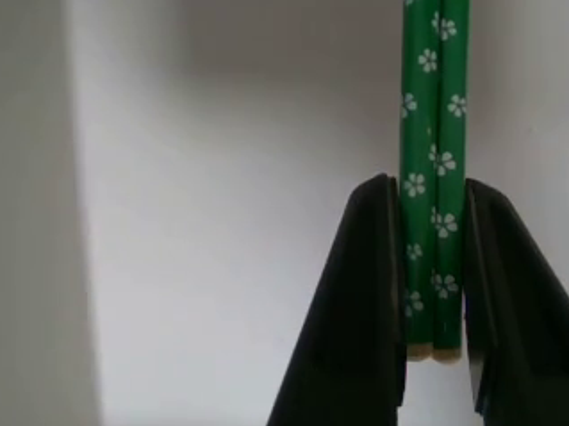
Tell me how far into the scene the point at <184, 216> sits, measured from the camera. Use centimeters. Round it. The camera is 18 centimeters from the point at <184, 216>.
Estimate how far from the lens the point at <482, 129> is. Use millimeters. Somewhere near 156 millimeters.
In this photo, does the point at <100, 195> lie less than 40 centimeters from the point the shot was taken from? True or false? true
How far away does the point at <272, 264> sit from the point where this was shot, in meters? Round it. About 0.18 meters.
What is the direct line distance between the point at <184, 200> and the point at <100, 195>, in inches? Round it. About 1 inch, straight-line.
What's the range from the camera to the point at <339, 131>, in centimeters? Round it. It's roughly 16 centimeters from the lens.
